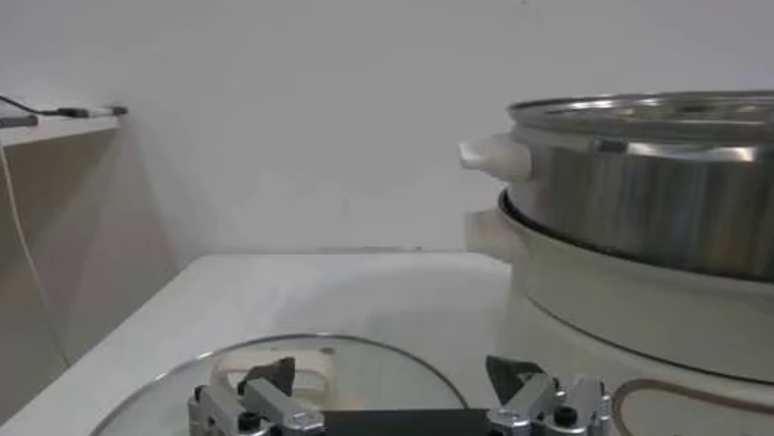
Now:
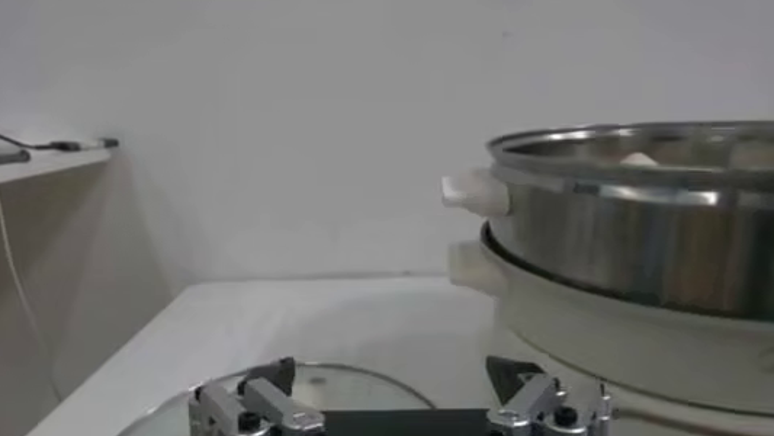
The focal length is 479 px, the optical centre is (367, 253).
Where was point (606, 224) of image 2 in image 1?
[633, 184]
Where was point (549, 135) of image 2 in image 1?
[573, 104]
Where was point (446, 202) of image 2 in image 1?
[464, 165]
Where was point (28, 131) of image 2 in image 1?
[36, 98]
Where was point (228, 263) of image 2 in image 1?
[237, 235]
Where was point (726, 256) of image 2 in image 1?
[764, 216]
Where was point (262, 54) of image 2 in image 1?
[273, 19]
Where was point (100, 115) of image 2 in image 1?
[109, 82]
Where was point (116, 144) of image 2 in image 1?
[125, 112]
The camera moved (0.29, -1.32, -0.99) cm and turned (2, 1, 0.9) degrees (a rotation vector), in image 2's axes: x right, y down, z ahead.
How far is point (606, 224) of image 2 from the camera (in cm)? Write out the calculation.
Same point in image 1: (633, 184)
Lens distortion: small
Without the rotation = (633, 184) rotated by (-2, -1, -0.9) degrees = (620, 198)
Shift in y = 198 − 224 = -26 px
Pixels from centre = 198 − 253 = -55 px
Depth = (focal length × move down − pixels from centre × move ahead) / shift = (479 × (-1.32) − (-55) × (-0.99)) / (-26) = (-632.28 − 54.45) / (-26) = -686.73 / (-26) = 26.4 cm
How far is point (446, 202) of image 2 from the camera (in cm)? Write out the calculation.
Same point in image 1: (464, 165)
Lens distortion: small
Without the rotation = (464, 165) rotated by (-2, -1, -0.9) degrees = (454, 181)
Shift in y = 181 − 202 = -21 px
Pixels from centre = 181 − 253 = -72 px
Depth = (focal length × move down − pixels from centre × move ahead) / shift = (479 × (-1.32) − (-72) × (-0.99)) / (-21) = (-632.28 − 71.28) / (-21) = -703.56 / (-21) = 33.5 cm
